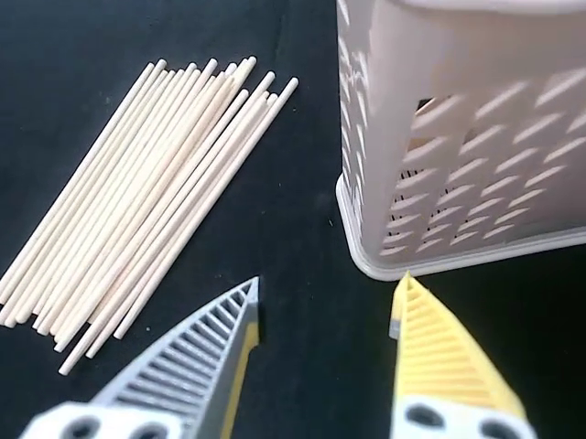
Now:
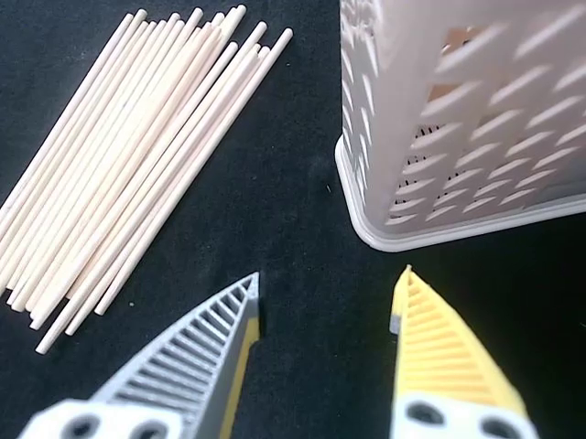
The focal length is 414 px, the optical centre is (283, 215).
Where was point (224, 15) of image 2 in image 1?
[237, 65]
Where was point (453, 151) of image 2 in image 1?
[433, 191]
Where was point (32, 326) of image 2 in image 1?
[56, 348]
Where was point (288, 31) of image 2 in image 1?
[294, 80]
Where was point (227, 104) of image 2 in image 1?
[238, 145]
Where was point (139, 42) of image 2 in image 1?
[159, 89]
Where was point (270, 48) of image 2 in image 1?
[278, 95]
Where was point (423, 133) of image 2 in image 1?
[404, 177]
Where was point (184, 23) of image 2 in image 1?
[200, 72]
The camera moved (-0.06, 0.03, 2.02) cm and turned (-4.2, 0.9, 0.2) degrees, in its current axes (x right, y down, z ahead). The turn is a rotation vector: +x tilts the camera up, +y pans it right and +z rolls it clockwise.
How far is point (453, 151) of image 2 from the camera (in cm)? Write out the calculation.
Same point in image 1: (433, 191)
Lens distortion: small
Without the rotation = (433, 191) rotated by (4.2, -0.9, -0.2) degrees = (427, 160)
Shift in x = 427 − 453 = -26 px
Pixels from centre = 427 − 283 = 144 px
Depth = (focal length × move right − pixels from centre × move ahead) ÷ shift = (414 × (-0.06) − 144 × 2.02) ÷ (-26) = (-24.84 − 290.88) ÷ (-26) = -315.72 ÷ (-26) = 12.1 cm
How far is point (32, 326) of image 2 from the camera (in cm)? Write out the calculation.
Same point in image 1: (56, 348)
Lens distortion: small
Without the rotation = (56, 348) rotated by (4.2, -0.9, -0.2) degrees = (53, 317)
Shift in x = 53 − 32 = 21 px
Pixels from centre = 53 − 283 = -230 px
Depth = (focal length × move right − pixels from centre × move ahead) ÷ shift = (414 × (-0.06) − (-230) × 2.02) ÷ 21 = (-24.84 − (-464.6)) ÷ 21 = 439.76 ÷ 21 = 20.9 cm
